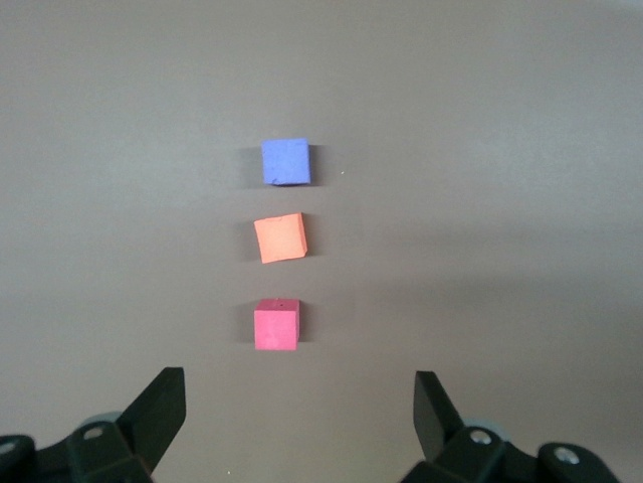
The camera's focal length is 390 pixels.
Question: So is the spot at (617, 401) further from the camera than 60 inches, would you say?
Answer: no

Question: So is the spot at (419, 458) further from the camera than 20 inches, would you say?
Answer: yes

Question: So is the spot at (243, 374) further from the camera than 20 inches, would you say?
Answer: yes

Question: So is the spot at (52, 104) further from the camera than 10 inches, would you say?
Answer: yes

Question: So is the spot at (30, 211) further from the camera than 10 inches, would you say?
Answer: yes

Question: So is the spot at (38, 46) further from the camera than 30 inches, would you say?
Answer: no

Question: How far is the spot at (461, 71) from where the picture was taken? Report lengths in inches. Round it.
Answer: It's roughly 22 inches from the lens.

